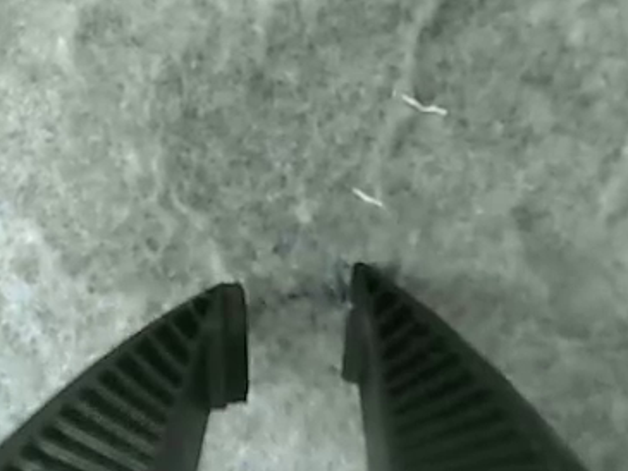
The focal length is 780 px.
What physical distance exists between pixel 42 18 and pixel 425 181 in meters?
0.061

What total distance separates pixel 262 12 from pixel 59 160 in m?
0.038

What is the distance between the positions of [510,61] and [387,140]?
2.1 cm

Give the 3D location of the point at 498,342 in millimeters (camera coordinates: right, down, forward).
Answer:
(29, 17, 123)

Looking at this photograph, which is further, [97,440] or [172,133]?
[172,133]

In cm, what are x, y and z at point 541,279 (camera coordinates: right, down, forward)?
(3.4, 0.7, 12.0)

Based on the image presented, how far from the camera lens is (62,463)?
0.294 feet

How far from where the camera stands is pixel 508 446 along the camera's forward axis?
8.8 cm

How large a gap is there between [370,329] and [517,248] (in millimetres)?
28

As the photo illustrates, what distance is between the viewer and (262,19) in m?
0.109

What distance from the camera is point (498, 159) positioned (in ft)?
0.377

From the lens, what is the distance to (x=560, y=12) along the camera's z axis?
0.358 feet

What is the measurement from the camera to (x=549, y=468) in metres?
0.084

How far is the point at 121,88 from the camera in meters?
0.112

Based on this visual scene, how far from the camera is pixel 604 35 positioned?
0.110 m

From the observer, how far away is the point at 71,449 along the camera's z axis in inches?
3.60

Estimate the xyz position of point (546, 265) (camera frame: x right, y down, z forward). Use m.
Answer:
(0.035, 0.004, 0.119)

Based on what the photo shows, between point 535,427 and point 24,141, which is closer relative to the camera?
point 535,427

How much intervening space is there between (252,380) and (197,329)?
0.017m

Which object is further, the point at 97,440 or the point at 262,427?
the point at 262,427
